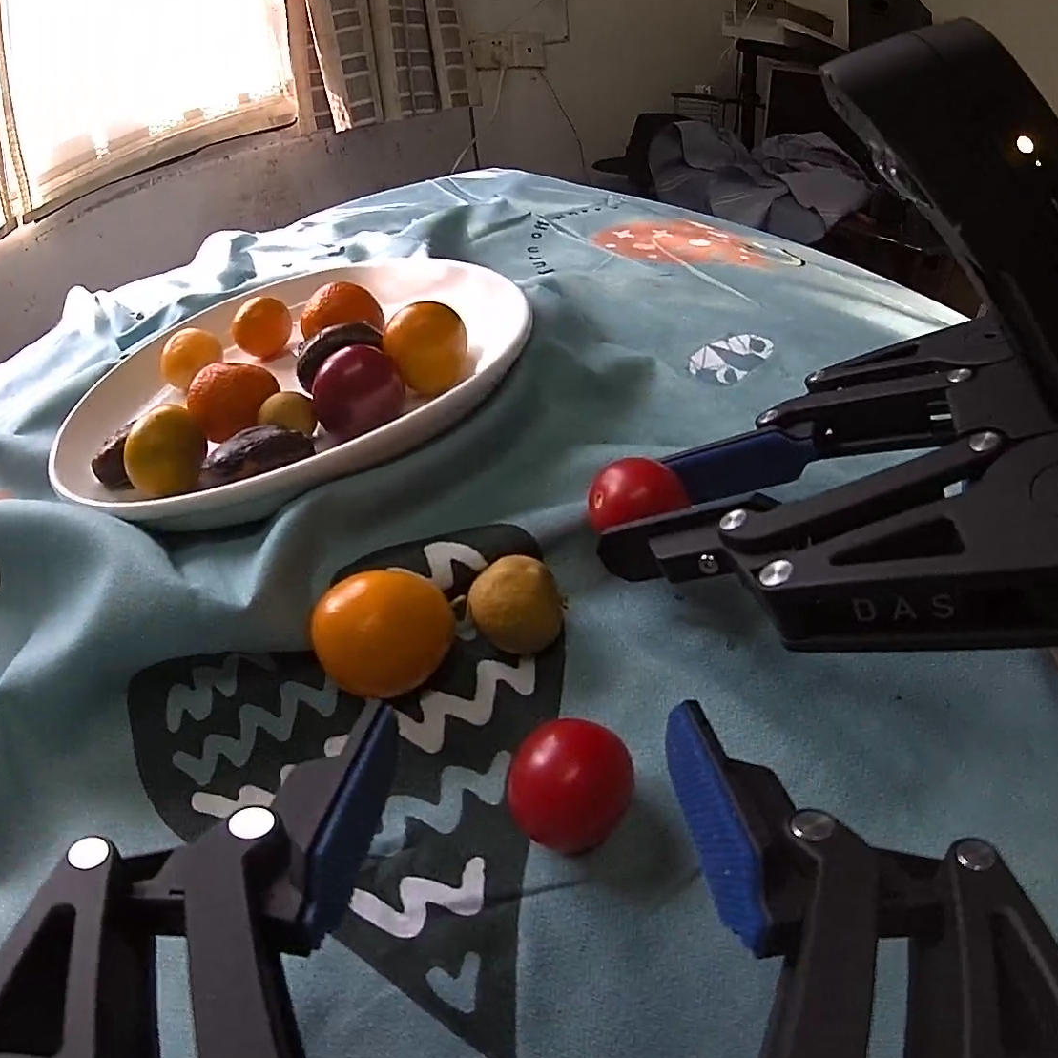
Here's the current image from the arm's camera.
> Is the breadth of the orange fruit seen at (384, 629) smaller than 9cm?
Yes
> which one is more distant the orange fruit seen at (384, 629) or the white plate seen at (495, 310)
The white plate
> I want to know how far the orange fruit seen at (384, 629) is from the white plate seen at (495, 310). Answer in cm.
19.9cm
